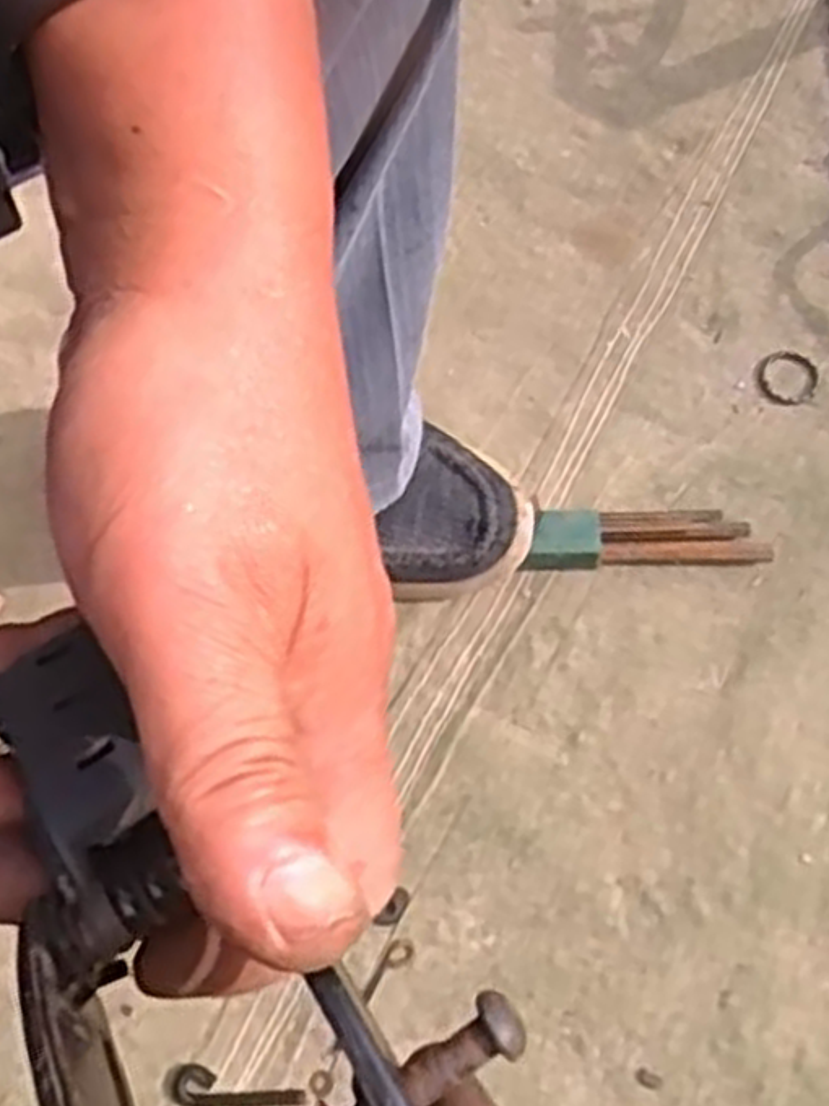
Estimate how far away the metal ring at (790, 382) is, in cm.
73.1
